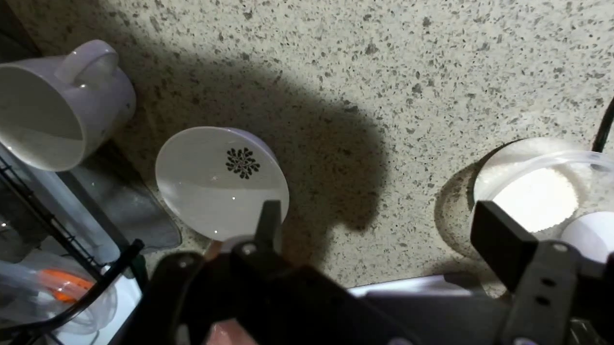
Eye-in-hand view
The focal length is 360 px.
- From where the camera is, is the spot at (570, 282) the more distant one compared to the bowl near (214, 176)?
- Nope.
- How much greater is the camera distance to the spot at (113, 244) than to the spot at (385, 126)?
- 115 mm.
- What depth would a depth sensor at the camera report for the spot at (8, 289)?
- 497 mm.
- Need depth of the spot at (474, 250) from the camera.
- 430 mm.
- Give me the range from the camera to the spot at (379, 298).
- 96 mm.
